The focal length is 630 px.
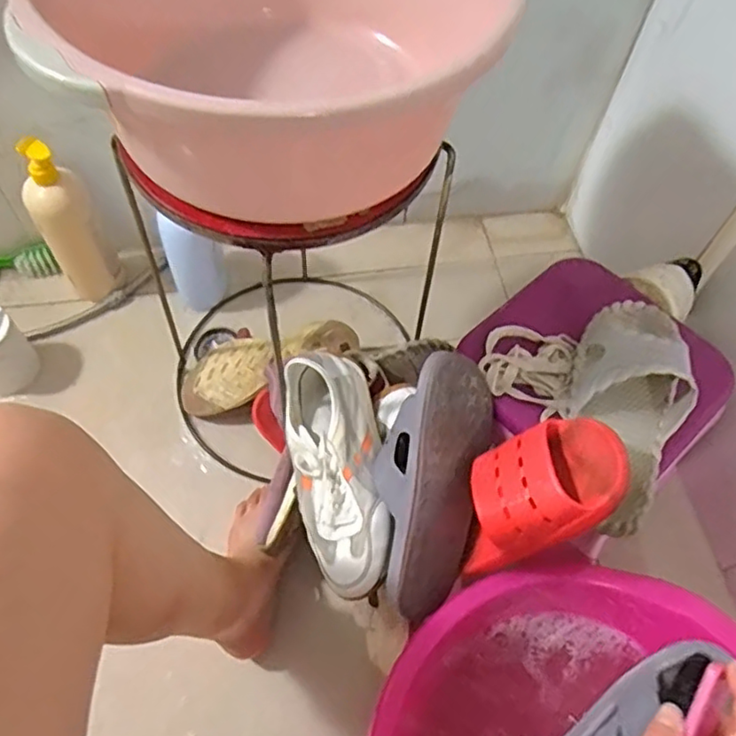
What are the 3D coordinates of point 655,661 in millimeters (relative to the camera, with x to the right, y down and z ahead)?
(202, 207, 446)

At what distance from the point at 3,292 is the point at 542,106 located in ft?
2.886

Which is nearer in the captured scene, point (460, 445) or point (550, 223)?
point (460, 445)

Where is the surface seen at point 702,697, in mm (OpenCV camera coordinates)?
(203, 199, 383)

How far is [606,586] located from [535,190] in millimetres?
680

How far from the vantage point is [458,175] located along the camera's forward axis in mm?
990

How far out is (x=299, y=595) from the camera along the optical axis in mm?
758

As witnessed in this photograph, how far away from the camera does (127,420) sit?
0.876m

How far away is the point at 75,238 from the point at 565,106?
0.733 meters

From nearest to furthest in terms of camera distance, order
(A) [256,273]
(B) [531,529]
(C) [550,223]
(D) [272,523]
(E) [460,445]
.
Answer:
(B) [531,529] < (E) [460,445] < (D) [272,523] < (A) [256,273] < (C) [550,223]

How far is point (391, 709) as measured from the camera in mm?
571

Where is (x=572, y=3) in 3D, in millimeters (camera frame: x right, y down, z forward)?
(267, -478, 829)

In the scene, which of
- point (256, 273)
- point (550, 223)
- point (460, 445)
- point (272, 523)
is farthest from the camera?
point (550, 223)

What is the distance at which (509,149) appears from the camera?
0.973 metres

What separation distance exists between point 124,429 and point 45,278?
321 millimetres

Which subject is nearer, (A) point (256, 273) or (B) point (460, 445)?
(B) point (460, 445)

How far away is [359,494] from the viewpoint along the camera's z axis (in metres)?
0.629

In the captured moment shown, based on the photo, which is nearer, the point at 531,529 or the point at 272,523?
the point at 531,529

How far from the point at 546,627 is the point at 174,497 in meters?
0.487

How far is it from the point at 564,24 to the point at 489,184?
0.814 feet

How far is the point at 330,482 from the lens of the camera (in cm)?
64.2

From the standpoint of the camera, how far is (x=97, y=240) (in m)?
0.909

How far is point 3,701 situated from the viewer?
0.327 metres
